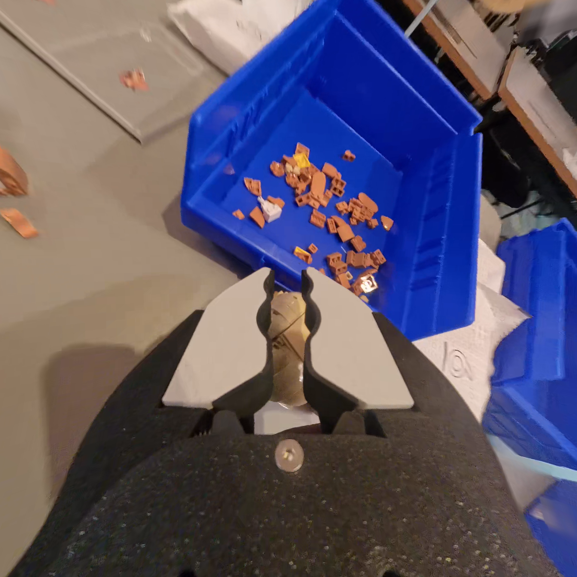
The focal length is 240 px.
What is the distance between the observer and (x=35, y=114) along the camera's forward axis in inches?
7.06

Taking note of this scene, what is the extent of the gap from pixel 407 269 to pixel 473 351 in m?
0.118

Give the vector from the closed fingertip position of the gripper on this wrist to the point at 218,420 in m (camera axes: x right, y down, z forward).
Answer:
(-0.017, 0.041, -0.086)

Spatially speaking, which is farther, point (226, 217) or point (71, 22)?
point (71, 22)

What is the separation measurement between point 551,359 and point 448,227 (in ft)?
0.620

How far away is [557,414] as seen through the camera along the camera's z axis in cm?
37.3

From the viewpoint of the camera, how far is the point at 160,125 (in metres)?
0.218

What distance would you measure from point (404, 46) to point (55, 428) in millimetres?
446

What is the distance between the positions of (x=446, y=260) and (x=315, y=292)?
0.556 feet

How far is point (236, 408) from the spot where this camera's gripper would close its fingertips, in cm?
8.9

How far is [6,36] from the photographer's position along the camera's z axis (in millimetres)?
185

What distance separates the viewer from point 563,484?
1.318 feet

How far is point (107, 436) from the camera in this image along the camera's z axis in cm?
5.6

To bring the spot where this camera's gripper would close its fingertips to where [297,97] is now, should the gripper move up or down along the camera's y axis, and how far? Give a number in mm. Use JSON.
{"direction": "up", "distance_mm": 224}

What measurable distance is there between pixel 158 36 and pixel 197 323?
0.323 meters

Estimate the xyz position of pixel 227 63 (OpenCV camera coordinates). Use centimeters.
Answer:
(-6.5, -24.0, 25.9)

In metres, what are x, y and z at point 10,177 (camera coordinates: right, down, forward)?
(-0.170, -0.068, 0.148)

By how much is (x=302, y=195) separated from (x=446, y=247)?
0.500 feet

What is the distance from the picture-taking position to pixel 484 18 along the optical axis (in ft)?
8.419

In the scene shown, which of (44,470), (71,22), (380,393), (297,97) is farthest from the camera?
(297,97)

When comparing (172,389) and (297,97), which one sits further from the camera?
(297,97)

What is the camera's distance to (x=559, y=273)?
1.031 feet

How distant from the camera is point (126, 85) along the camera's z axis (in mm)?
214

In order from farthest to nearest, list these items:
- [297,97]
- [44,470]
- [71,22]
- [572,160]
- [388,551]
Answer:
1. [572,160]
2. [297,97]
3. [71,22]
4. [44,470]
5. [388,551]

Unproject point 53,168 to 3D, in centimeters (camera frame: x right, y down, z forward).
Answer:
(-16.9, -8.7, 17.5)

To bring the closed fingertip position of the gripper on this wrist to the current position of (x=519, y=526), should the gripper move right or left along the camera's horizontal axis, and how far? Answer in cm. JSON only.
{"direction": "right", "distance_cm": 4.3}

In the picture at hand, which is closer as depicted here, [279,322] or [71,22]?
[279,322]
